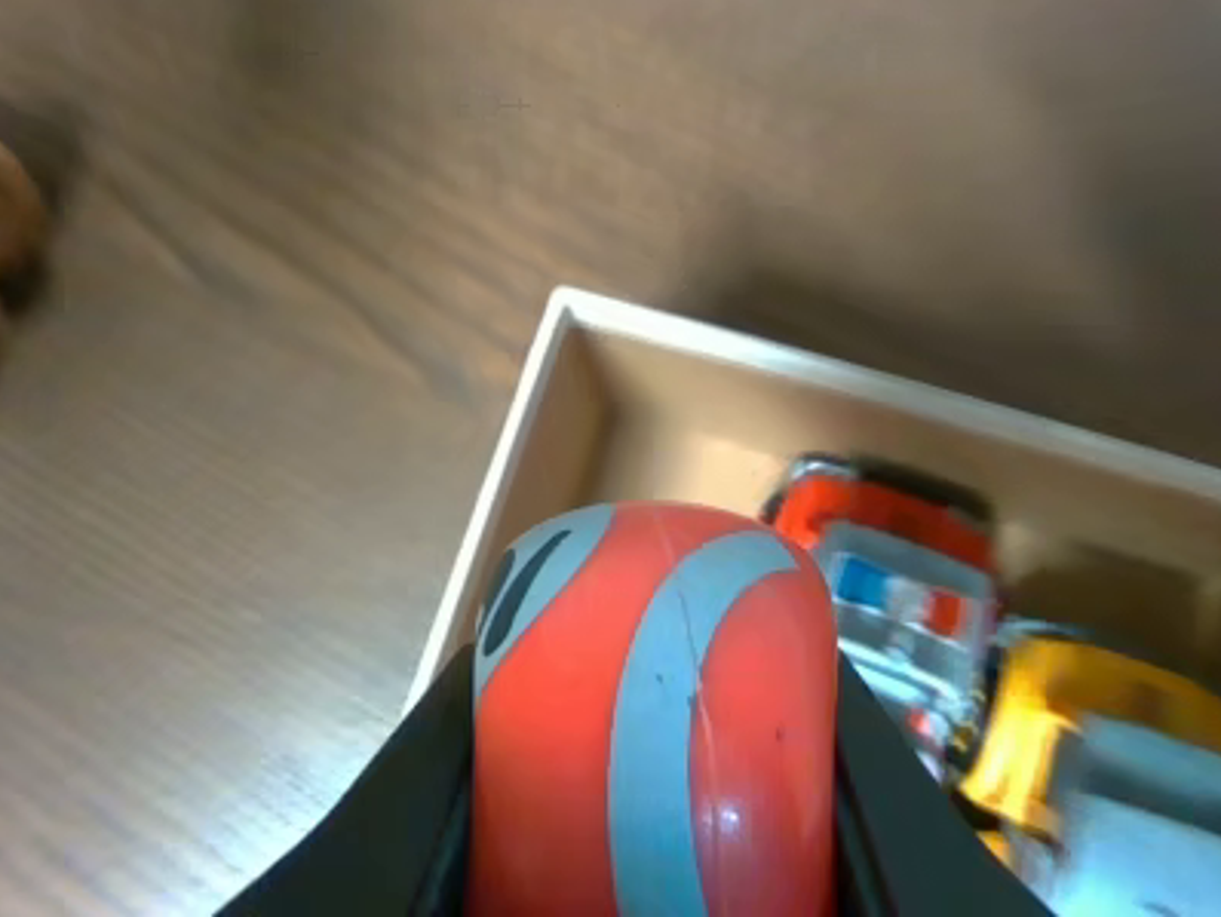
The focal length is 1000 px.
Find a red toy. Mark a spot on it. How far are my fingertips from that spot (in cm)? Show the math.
Where the fingertips would meet: at (642, 726), depth ≈ 9.5 cm
Red toy: at (658, 636), depth ≈ 7.8 cm
Forward = object depth − fingertip depth = 7.8 − 9.5 = -1.7 cm
Right of the fingertips ≈ 0.1 cm
Down from the fingertips ≈ -1.3 cm
Total distance = √(forward² + right² + down²) = √((-1.7)² + 0.1² + (-1.3)²) = 2.1 cm
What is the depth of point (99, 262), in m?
0.325
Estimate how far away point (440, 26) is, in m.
0.342
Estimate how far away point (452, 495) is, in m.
0.299
